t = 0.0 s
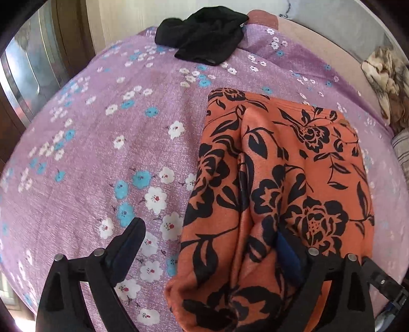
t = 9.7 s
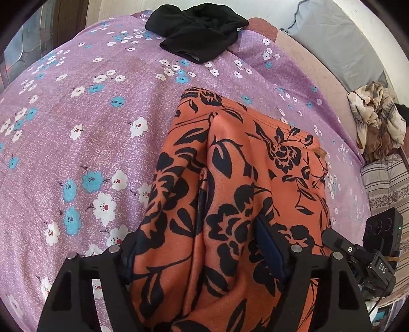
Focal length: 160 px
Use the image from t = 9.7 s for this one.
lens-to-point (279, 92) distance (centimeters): 38.9
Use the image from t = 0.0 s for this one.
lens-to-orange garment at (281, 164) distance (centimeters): 11.2
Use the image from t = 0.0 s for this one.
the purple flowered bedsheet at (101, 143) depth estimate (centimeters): 17.8
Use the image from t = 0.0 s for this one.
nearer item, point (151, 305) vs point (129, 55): point (151, 305)
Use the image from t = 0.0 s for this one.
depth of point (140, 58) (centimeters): 34.0
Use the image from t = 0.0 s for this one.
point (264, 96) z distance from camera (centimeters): 22.0
